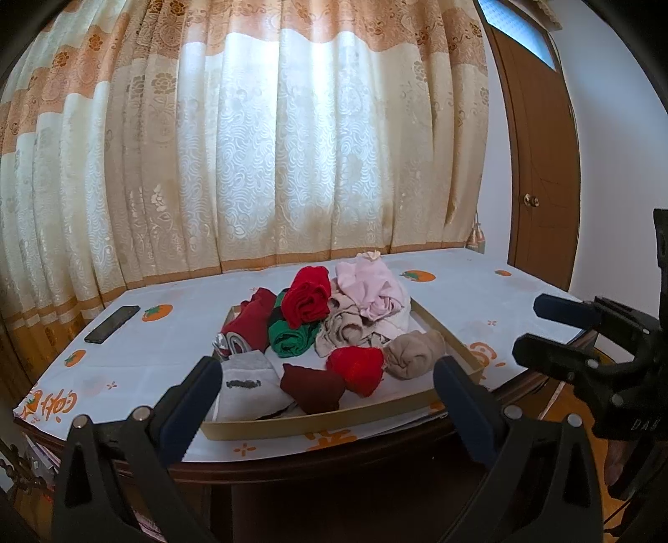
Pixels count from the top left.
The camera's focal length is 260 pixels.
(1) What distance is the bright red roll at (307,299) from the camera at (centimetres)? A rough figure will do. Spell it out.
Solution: thirty centimetres
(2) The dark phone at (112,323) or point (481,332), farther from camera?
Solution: the dark phone at (112,323)
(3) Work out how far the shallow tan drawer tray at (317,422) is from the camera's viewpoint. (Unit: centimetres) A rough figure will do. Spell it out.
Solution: twenty centimetres
